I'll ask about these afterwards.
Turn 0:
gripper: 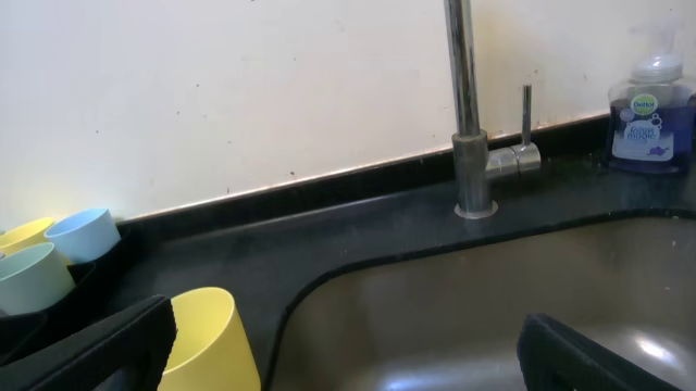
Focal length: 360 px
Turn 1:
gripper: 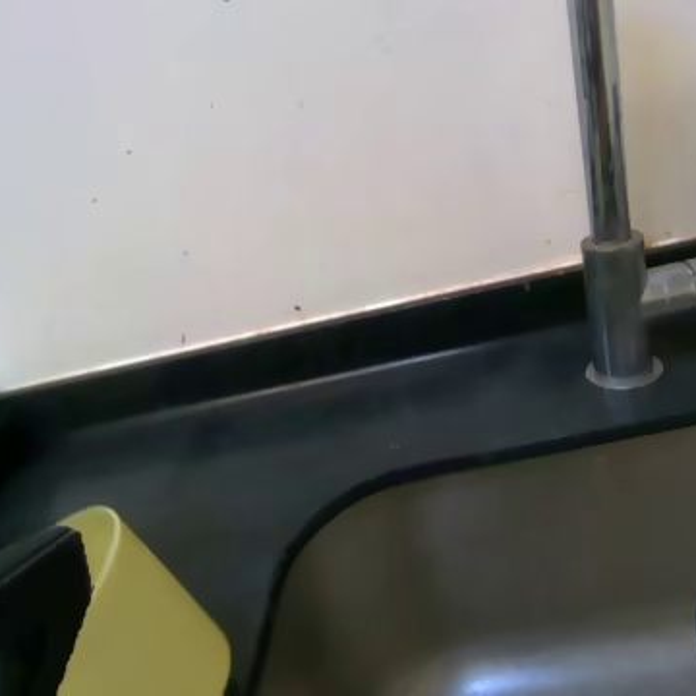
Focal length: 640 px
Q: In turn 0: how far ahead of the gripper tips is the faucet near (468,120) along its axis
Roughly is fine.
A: 32 centimetres
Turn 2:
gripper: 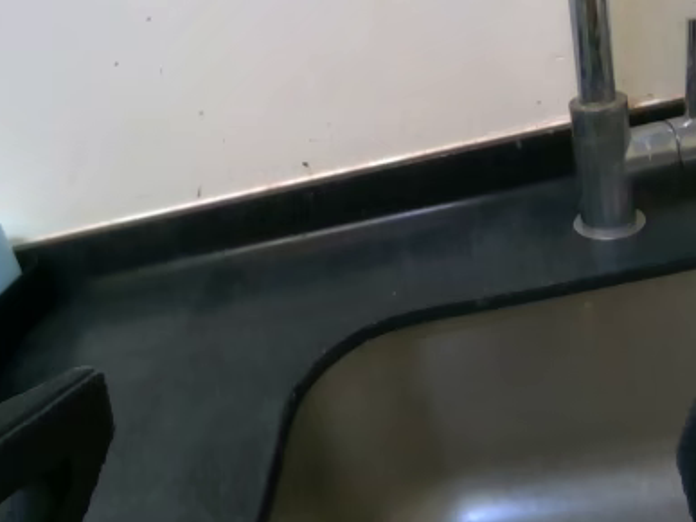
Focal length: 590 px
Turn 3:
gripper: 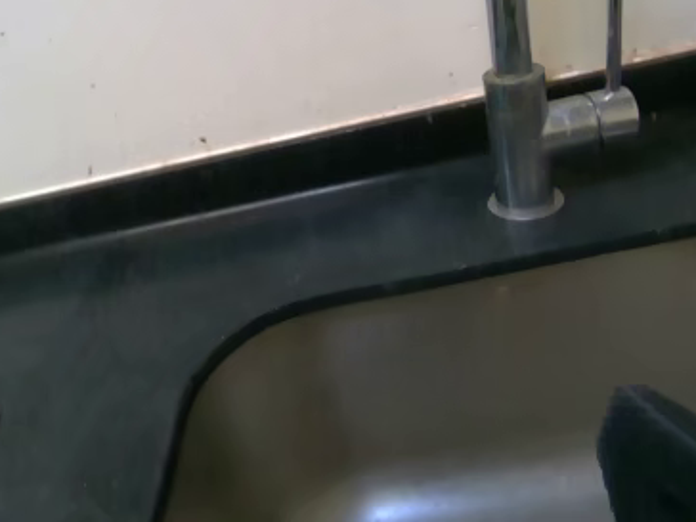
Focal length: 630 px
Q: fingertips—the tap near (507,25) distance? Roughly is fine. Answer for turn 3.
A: 35 centimetres
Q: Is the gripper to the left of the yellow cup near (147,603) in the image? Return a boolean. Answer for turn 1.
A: false
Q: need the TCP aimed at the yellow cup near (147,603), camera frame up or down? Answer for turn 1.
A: down
